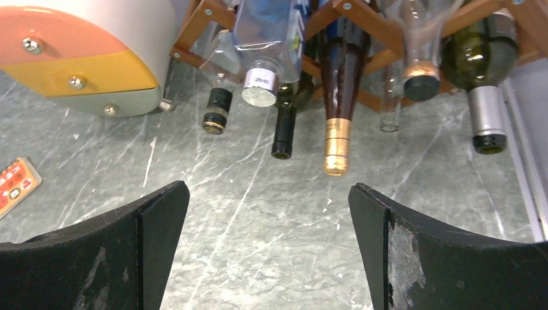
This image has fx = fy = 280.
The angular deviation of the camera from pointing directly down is 25°.
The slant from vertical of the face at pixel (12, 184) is 89°.
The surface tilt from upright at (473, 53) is 57°.
